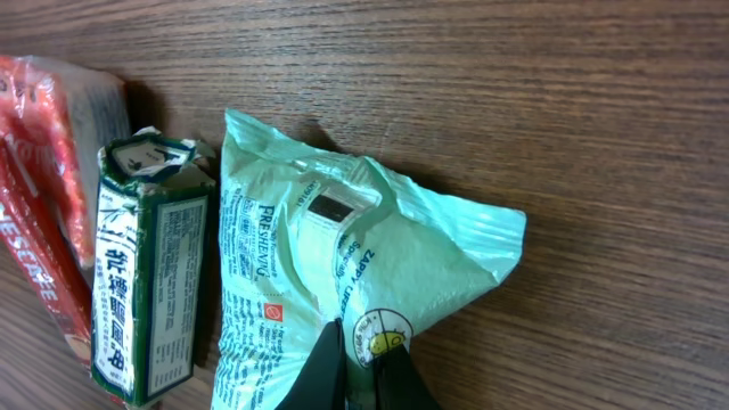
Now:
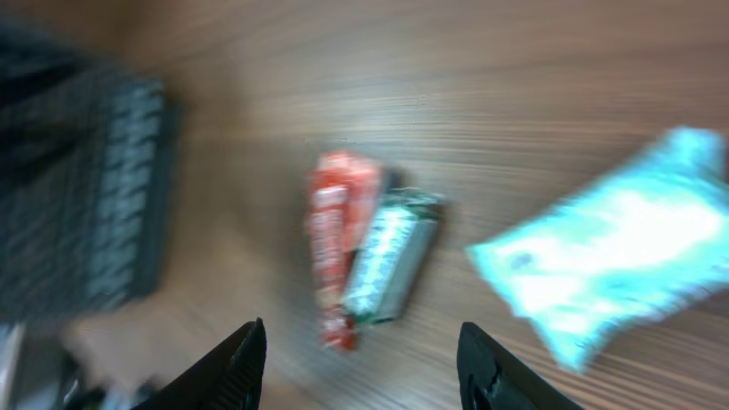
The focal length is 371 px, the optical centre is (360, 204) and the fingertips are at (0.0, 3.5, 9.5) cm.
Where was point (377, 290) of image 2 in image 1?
[123, 348]
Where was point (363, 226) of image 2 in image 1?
[84, 221]
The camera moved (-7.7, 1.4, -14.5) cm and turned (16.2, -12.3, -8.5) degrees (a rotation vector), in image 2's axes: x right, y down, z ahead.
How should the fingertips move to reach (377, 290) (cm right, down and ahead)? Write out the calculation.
Same point in image 1: (123, 348)
Lens distortion: small
Corrected for the turn = (123, 348) rotated by (-16.2, 12.3, 8.5) degrees = (173, 425)
Shift in x = 173 - 377 = -204 px
Pixels from centre = 173 - 360 = -187 px
Depth = (focal length * move right - pixels from centre * move ahead) / shift = (371 * (-7.7) - (-187) * (-14.5)) / (-204) = (-2856.7 - 2711.5) / (-204) = -5568.2 / (-204) = 27.3 cm
Right of the camera = (x - centre x) * depth / focal length = (377 - 360) * 27.3 / 371 = 1.3 cm
Down from the camera = (y - centre y) * depth / focal length = (290 - 204) * 27.3 / 371 = 6.3 cm
From the fingertips = (right, down, depth) - fingertips = (1.3, 6.3, 27.3) - (0.0, 3.5, 9.5) = (1.3, 2.8, 17.8) cm
Is that point where the fingertips would close? no
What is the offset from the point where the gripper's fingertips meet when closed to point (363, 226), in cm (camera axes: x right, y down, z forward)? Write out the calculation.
Same point in image 1: (84, 221)
Lens distortion: small
Corrected for the turn = (84, 221) rotated by (-16.2, 12.3, 8.5) degrees = (178, 288)
Shift in x = 178 - 363 = -185 px
Pixels from centre = 178 - 360 = -182 px
Depth = (focal length * move right - pixels from centre * move ahead) / shift = (371 * (-7.7) - (-182) * (-14.5)) / (-185) = (-2856.7 - 2639) / (-185) = -5495.7 / (-185) = 29.7 cm
Right of the camera = (x - centre x) * depth / focal length = (363 - 360) * 29.7 / 371 = 0.2 cm
Down from the camera = (y - centre y) * depth / focal length = (226 - 204) * 29.7 / 371 = 1.8 cm
From the fingertips = (right, down, depth) - fingertips = (0.2, 1.8, 29.7) - (0.0, 3.5, 9.5) = (0.2, -1.7, 20.2) cm
Is that point where the fingertips would close? no
